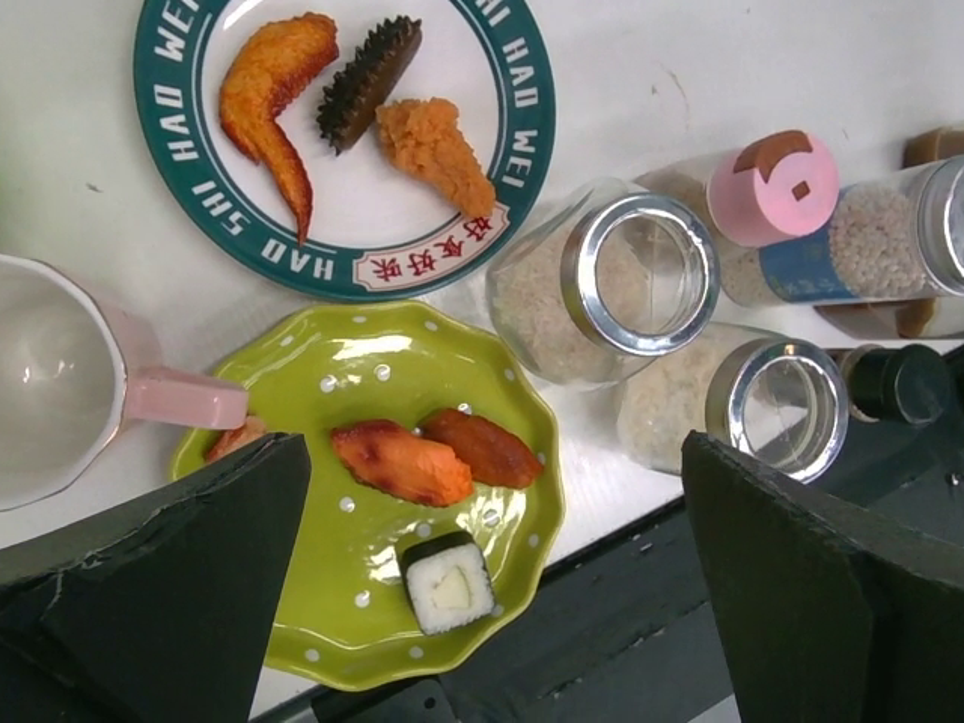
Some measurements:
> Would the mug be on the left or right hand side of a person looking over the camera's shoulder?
left
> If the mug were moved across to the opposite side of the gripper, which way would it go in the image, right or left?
right
